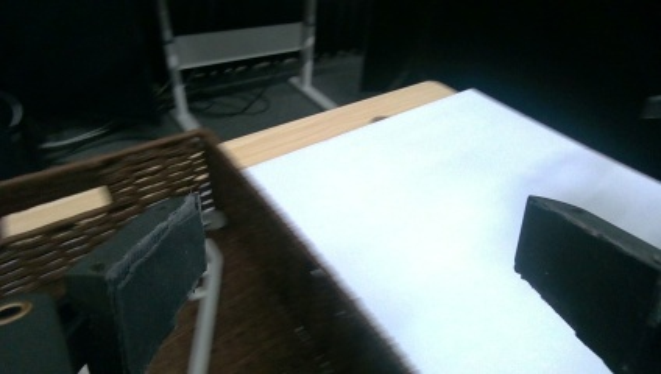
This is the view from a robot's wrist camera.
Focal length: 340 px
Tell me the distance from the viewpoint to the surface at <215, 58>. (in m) 1.718
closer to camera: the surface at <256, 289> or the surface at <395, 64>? surface at <256, 289>
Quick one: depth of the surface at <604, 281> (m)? 0.070
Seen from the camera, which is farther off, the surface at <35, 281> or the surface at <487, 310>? surface at <487, 310>
